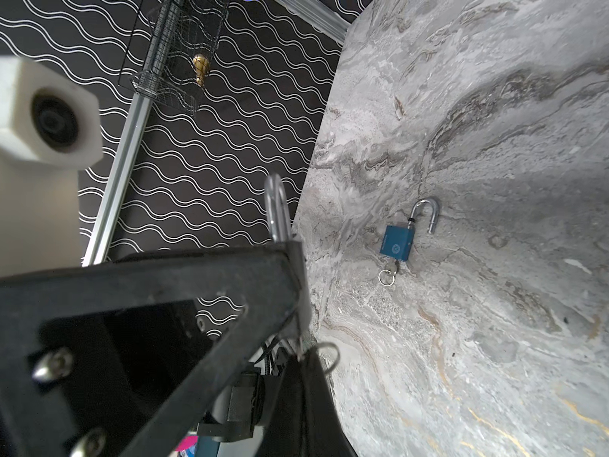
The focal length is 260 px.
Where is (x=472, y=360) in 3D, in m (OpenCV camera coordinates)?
(0.137, 0.100, 0.211)

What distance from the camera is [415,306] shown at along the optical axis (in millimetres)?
271

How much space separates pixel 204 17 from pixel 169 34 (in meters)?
0.097

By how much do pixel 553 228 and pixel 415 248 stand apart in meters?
0.119

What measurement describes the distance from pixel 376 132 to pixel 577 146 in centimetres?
26.1

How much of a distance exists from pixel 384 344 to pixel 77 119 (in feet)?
1.024

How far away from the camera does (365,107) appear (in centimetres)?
46.5

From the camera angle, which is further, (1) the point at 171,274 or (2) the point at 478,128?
(2) the point at 478,128

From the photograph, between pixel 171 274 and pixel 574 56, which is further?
pixel 574 56

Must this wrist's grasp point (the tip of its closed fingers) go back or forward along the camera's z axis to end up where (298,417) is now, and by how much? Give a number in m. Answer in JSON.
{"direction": "back", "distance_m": 0.029}

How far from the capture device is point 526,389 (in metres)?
0.178

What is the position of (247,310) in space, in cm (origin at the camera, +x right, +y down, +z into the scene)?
(-1.6, 2.1, 7.2)

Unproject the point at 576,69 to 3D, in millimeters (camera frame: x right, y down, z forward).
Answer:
(209, -114, 194)

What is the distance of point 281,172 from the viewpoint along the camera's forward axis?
68.4cm

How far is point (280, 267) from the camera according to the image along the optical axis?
73 mm

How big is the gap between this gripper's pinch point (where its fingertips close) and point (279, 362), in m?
0.434

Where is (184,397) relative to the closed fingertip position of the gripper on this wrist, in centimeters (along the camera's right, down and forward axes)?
(-3.1, -0.6, -2.6)

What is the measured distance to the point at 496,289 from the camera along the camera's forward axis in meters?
0.208

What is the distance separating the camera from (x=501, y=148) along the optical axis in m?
0.230

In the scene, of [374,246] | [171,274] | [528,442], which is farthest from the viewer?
[374,246]

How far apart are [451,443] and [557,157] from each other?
0.739 feet

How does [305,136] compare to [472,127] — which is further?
[305,136]

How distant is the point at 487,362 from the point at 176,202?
1.996 ft

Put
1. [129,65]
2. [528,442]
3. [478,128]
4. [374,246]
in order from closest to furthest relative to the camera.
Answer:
1. [528,442]
2. [478,128]
3. [374,246]
4. [129,65]

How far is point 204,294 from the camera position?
0.071 m

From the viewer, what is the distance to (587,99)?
0.605 ft

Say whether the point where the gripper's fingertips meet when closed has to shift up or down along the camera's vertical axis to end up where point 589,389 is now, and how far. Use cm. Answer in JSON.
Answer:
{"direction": "down", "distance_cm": 4.0}
